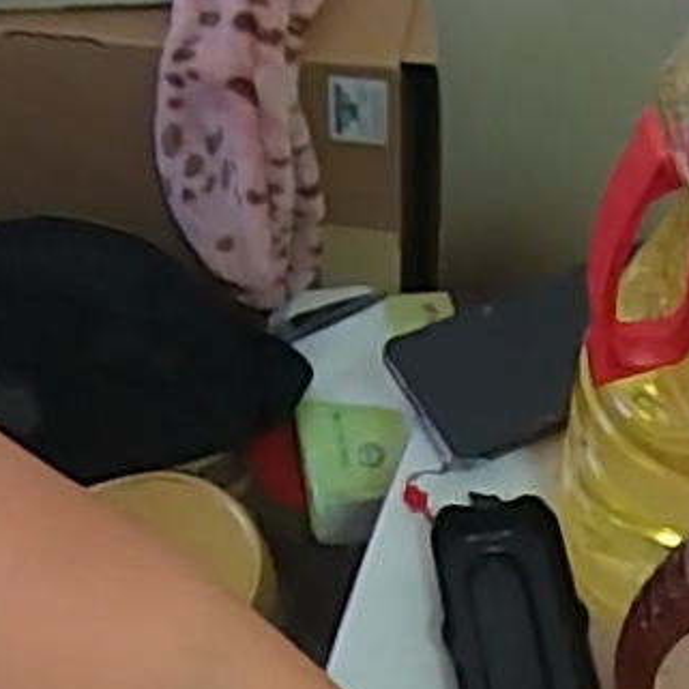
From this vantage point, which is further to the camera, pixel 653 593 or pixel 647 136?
pixel 653 593

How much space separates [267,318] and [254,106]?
14.6 centimetres

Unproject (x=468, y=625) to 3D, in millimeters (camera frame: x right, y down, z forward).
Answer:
(49, 111, 495)

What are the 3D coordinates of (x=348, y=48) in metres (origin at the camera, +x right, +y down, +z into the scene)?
(0.003, -0.147, 0.649)

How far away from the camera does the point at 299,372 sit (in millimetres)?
699

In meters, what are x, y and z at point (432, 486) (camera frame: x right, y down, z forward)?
(0.038, 0.062, 0.549)

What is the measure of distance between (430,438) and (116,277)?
0.678 feet

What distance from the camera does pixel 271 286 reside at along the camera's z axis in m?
0.695

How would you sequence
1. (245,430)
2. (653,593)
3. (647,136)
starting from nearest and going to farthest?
(647,136), (653,593), (245,430)

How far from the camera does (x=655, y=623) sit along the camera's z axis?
0.420m

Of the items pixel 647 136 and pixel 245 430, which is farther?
pixel 245 430

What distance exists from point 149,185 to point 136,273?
13.2 centimetres

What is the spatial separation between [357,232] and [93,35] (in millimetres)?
176

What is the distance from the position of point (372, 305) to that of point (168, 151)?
134 millimetres

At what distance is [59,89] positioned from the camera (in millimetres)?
712

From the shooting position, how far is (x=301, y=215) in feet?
2.271

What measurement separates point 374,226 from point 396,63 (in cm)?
10.3

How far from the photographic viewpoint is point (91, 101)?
719 mm

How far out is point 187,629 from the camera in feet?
1.168

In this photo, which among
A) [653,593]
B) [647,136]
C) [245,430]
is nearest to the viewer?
[647,136]

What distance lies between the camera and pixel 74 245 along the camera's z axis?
656mm

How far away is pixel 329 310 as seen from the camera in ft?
2.350
